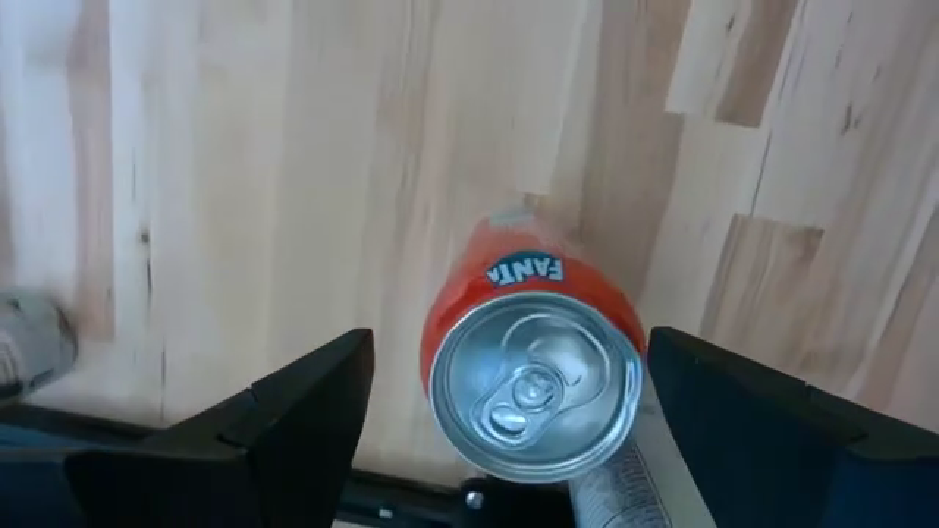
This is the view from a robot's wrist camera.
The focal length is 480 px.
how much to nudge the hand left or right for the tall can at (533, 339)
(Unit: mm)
right by 5 millimetres

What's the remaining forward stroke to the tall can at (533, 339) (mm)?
roughly 8 millimetres

